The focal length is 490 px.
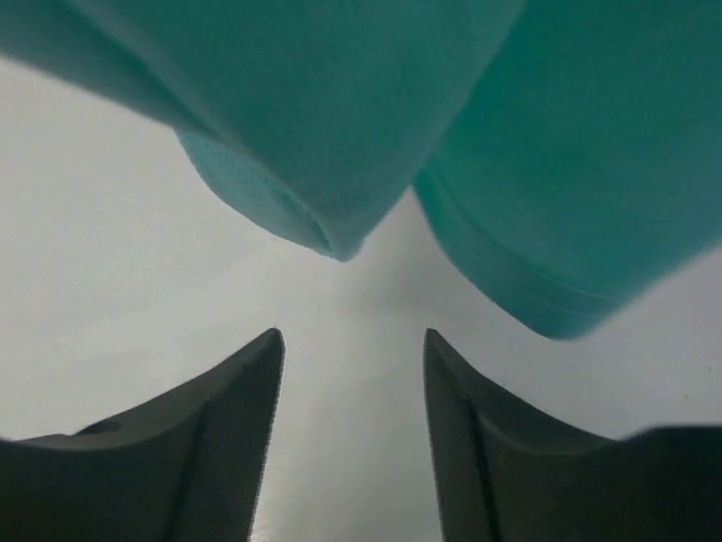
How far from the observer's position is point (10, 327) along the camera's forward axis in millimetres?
232

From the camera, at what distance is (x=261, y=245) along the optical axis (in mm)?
264

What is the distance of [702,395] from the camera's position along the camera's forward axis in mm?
236

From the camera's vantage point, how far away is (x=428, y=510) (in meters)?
0.203

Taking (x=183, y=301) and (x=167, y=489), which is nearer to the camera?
(x=167, y=489)

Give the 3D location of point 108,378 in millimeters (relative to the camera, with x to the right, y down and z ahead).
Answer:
(-115, 49, 223)

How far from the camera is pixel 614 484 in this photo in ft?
0.127

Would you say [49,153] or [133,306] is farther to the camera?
[49,153]

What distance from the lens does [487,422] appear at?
0.261ft

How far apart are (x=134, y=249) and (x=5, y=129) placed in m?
0.122

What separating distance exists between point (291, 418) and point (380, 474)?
0.047m

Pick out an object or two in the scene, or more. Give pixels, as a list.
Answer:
- hanging hem [344,143]

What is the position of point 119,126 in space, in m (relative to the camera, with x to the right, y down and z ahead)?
(-0.147, -0.088, 0.300)

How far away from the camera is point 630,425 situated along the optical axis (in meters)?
0.226

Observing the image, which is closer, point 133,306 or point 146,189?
point 133,306

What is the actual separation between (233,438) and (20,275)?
21.1 centimetres

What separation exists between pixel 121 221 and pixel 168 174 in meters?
0.039

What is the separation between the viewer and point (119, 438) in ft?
0.225
